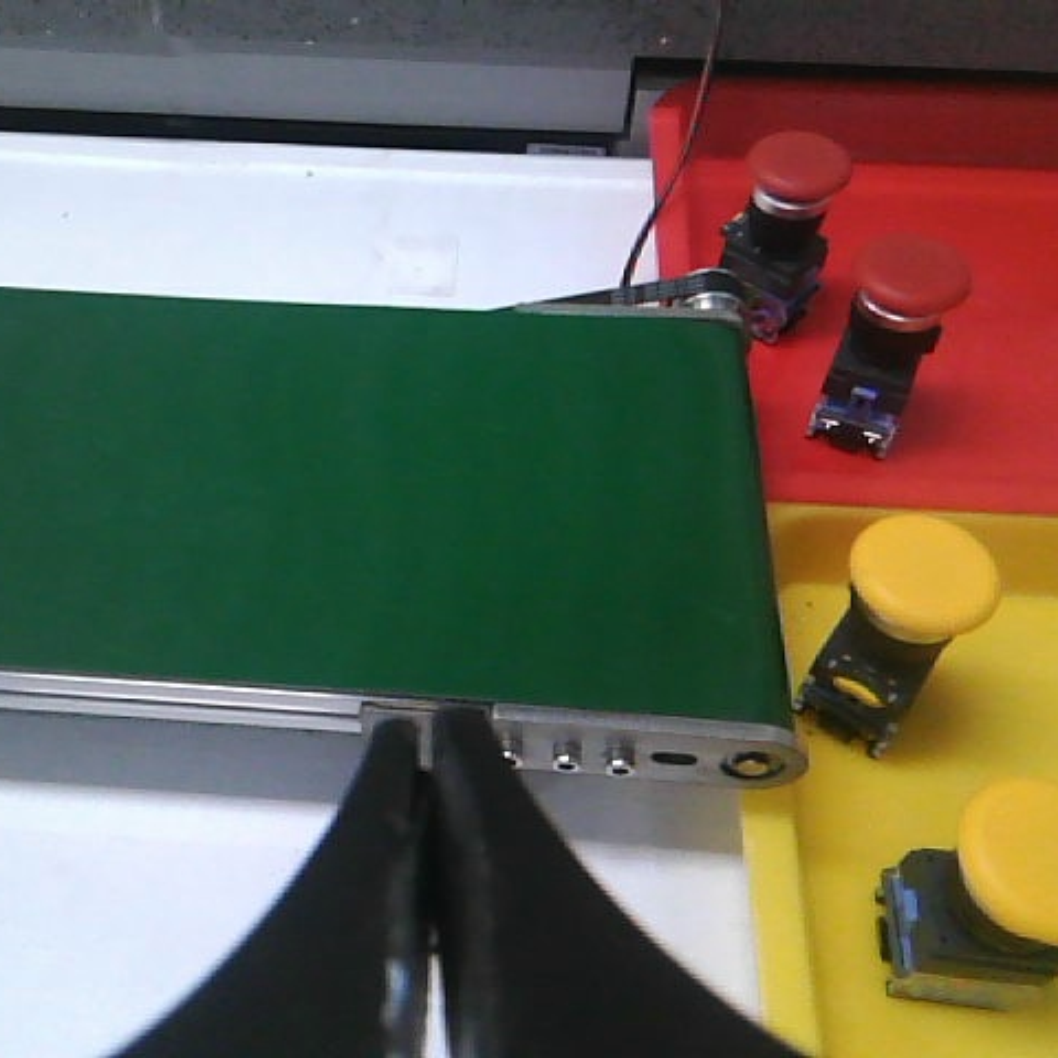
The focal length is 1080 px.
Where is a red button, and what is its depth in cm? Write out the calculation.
Position in the image: (796, 166)
Edge pixels: (750, 166), (849, 166)
Span in the image = 849 - 750 = 99 px
True span ≈ 3.5 cm
Depth = focal length × true span / span in the image = 1080 × 3.5 / 99 = 38.2 cm
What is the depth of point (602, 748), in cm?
27.9
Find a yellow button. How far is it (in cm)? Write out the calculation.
Position in the image: (1048, 860)
Edge pixels: (1044, 781), (1044, 942)
Span in the image = 942 - 781 = 161 px
True span ≈ 3.6 cm
Depth = focal length × true span / span in the image = 1080 × 3.6 / 161 = 24.1 cm
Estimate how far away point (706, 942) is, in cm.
31.0
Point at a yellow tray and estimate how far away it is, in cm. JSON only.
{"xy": [1028, 695], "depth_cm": 34.9}
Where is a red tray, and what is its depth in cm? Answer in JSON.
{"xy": [997, 170], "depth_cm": 51.7}
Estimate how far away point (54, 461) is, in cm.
33.5
